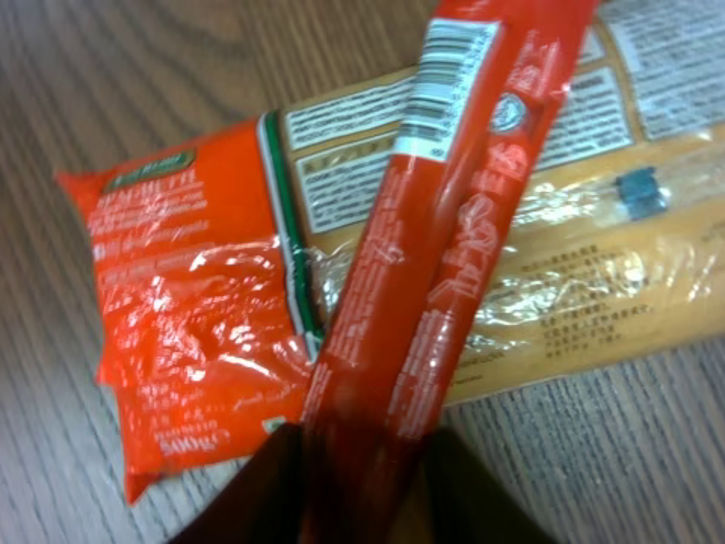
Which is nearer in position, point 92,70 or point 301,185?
point 301,185

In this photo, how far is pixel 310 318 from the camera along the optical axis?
0.107 metres

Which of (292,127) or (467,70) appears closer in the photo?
(467,70)

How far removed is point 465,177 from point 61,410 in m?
0.137

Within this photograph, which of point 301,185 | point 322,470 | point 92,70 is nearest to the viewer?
point 322,470

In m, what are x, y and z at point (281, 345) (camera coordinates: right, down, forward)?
(-0.018, 0.016, 0.107)

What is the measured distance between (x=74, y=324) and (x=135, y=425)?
5.3cm

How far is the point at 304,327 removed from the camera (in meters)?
0.107

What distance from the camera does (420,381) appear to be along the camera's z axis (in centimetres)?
8.8

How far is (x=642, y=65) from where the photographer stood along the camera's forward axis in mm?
106

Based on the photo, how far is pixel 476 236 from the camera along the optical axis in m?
0.092

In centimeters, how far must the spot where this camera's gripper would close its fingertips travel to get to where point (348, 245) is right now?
4.2

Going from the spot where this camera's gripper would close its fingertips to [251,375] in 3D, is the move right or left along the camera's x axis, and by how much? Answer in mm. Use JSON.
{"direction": "left", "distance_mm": 26}

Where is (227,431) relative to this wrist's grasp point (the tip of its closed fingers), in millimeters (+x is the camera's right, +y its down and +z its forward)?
(-32, 2, 17)

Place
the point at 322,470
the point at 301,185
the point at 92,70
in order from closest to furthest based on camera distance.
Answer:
1. the point at 322,470
2. the point at 301,185
3. the point at 92,70

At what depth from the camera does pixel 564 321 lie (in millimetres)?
105

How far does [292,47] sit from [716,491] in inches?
6.70

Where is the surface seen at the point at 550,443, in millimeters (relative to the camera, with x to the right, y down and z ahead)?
(50, 45, 128)

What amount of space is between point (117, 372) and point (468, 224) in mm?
87

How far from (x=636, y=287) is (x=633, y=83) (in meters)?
0.045

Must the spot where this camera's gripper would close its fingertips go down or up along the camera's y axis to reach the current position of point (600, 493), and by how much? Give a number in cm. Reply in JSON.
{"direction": "down", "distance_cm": 2.3}

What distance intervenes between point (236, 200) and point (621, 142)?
0.282 ft

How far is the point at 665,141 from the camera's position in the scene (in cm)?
10.3

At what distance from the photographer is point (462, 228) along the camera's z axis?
0.092 meters

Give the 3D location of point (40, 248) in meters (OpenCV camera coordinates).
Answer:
(-0.102, -0.007, 0.155)

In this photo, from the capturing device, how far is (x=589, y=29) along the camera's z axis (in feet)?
0.361
